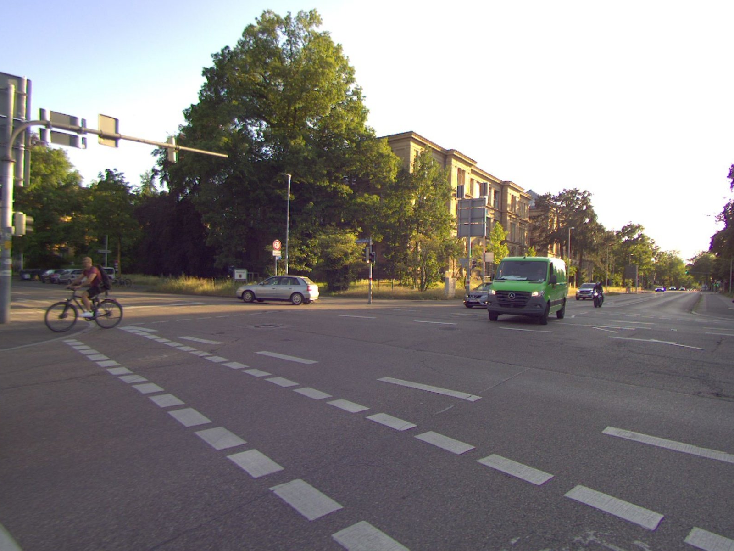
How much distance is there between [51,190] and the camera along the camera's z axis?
6542 cm

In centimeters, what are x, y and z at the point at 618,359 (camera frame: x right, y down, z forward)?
(468, 150, 833)

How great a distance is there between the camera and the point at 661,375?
7.12 metres

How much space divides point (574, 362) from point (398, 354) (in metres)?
3.12

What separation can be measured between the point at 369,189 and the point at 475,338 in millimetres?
42714

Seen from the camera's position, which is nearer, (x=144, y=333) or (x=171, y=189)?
(x=144, y=333)

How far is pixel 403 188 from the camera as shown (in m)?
40.9

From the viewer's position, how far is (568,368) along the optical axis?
7.49 metres

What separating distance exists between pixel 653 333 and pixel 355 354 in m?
9.23

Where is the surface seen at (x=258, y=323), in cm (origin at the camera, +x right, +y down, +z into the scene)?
(-305, 128, 1272)

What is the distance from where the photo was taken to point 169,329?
36.1ft

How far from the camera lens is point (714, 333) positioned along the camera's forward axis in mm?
12880

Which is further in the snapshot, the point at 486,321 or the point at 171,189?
the point at 171,189

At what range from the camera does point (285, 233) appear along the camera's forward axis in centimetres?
3394

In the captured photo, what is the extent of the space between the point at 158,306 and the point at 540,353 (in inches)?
550

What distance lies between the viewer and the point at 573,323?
48.1ft

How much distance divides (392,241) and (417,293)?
9.35m

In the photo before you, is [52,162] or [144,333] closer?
[144,333]

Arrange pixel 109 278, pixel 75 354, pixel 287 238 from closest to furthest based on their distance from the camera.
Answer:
pixel 75 354 < pixel 109 278 < pixel 287 238

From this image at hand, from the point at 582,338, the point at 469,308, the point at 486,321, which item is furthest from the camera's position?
the point at 469,308

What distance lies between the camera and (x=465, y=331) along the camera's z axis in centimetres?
1162

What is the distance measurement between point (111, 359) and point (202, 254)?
53960 mm

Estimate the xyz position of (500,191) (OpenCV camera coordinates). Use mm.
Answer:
(20964, -12607, 70786)
